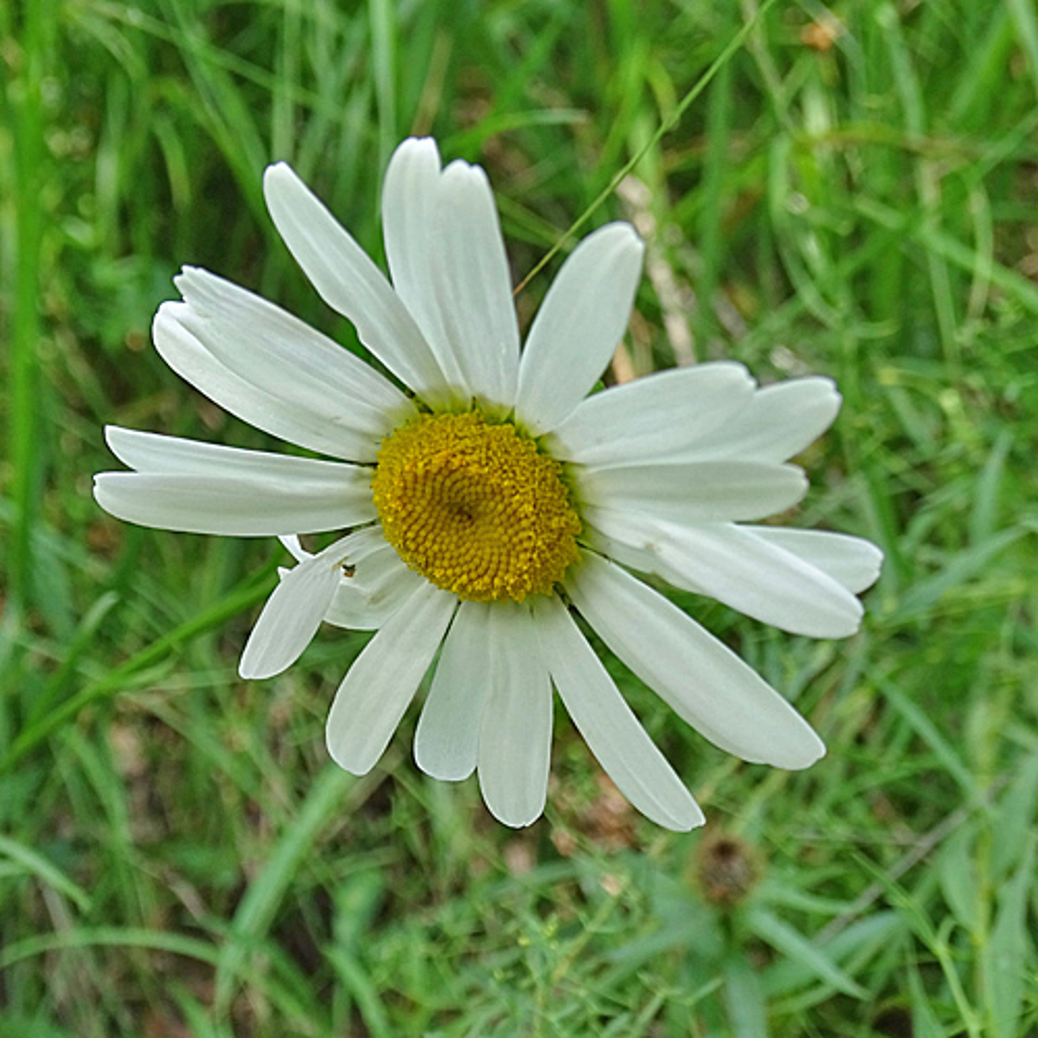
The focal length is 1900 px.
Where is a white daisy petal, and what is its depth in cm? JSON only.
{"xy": [237, 501], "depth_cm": 12.8}
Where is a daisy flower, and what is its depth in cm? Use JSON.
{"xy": [495, 495], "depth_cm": 12.4}
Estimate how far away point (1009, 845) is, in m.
0.154
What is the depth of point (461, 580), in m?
0.127
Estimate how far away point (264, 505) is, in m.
0.129
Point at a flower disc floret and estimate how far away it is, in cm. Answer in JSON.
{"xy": [476, 507], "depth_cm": 12.4}
